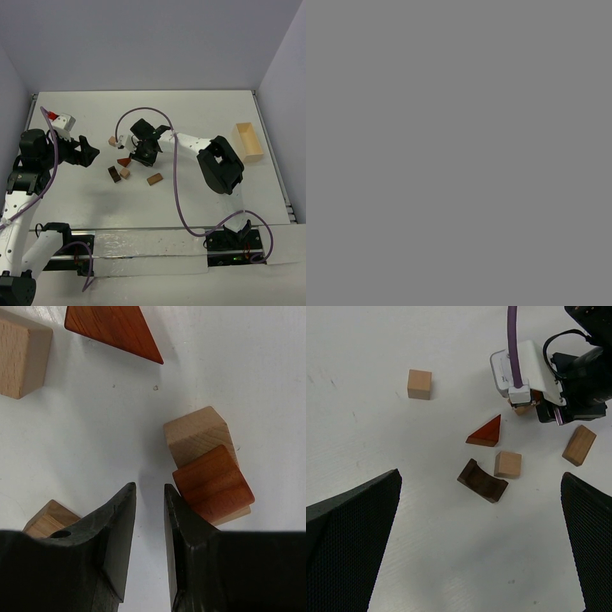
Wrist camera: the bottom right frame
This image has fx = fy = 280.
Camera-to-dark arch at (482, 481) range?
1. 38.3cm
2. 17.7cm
1
